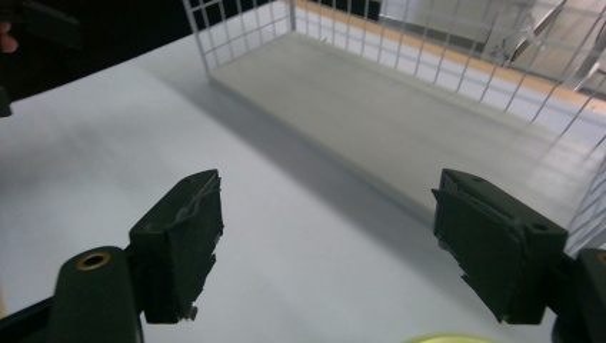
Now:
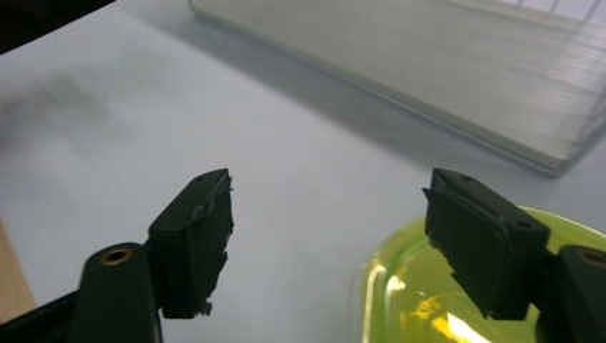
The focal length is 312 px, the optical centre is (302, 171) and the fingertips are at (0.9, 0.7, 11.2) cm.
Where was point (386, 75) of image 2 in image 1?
[382, 167]
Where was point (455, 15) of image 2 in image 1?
[448, 113]
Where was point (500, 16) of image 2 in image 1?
[488, 120]
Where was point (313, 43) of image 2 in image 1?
[317, 126]
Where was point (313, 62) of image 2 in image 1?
[315, 144]
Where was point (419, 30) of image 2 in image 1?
[415, 125]
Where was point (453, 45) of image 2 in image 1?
[446, 143]
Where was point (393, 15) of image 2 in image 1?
[392, 106]
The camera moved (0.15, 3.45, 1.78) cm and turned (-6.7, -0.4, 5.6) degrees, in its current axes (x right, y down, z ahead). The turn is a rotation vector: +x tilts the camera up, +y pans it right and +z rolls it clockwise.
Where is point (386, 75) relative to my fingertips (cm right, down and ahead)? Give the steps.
Same point in image 1: (382, 167)
Lens distortion: small
Corrected for the turn = (382, 167) rotated by (6.7, 0.4, -5.6) degrees = (383, 122)
Disparity in y = 122 - 75 = 47 px
Pixels from centre = 122 - 171 = -49 px
Depth = (focal length * move down - pixels from centre * move ahead) / disparity = (312 * 3.45 - (-49) * 1.78) / 47 = (1076.4 - (-87.22)) / 47 = 1163.62 / 47 = 24.8 cm
Right of the camera = (x - centre x) * depth / focal length = (386 - 302) * 24.8 / 312 = 6.7 cm
Down from the camera = (y - centre y) * depth / focal length = (75 - 171) * 24.8 / 312 = -7.6 cm
From the fingertips = (right, down, depth) - fingertips = (6.7, -7.6, 24.8) - (0.9, 0.7, 11.2) = (5.8, -8.3, 13.6) cm
Would the fingertips close on that exact spot? no
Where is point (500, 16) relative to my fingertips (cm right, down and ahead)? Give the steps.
Same point in image 1: (488, 120)
Lens distortion: small
Corrected for the turn = (488, 120) rotated by (6.7, 0.4, -5.6) degrees = (489, 62)
Disparity in y = 62 - 16 = 46 px
Pixels from centre = 62 - 171 = -109 px
Depth = (focal length * move down - pixels from centre * move ahead) / disparity = (312 * 3.45 - (-109) * 1.78) / 46 = (1076.4 - (-194.02)) / 46 = 1270.42 / 46 = 27.6 cm
Right of the camera: about 17.8 cm
Down from the camera: about -13.9 cm
From the fingertips = (right, down, depth) - fingertips = (17.8, -13.9, 27.6) - (0.9, 0.7, 11.2) = (16.9, -14.6, 16.4) cm
Would the fingertips close on that exact spot? no
